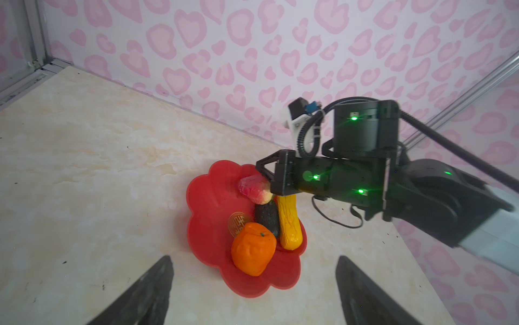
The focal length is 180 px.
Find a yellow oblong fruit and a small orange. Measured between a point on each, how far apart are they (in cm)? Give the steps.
Yellow oblong fruit: at (290, 238), depth ≈ 34.8 cm
Small orange: at (253, 249), depth ≈ 28.6 cm
Offset in the image plane ≈ 7.3 cm
Depth offset = 34.8 - 28.6 = 6.2 cm
Total distance = √(offset in the image plane² + depth offset²) = √(7.3² + 6.2²) = 9.6 cm
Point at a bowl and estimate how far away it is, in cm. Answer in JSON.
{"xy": [220, 208], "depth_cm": 38.0}
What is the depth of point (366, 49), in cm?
51.5
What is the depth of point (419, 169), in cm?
19.5
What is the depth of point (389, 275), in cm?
51.0
